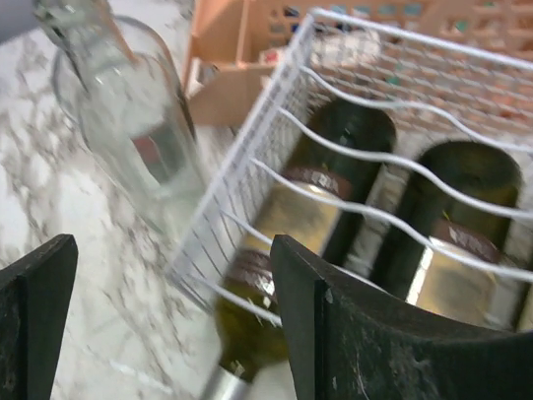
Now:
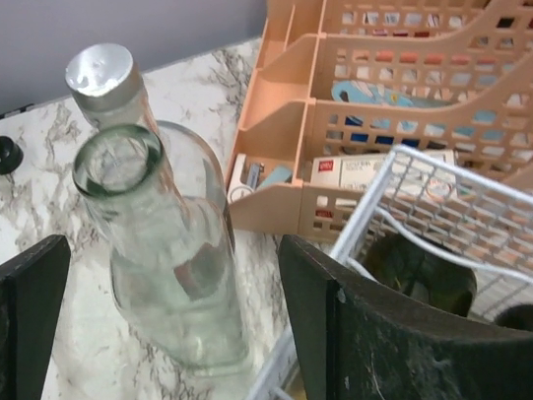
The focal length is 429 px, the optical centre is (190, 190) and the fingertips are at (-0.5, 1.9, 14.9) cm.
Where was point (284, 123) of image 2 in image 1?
[231, 23]
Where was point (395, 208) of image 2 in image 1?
[340, 79]
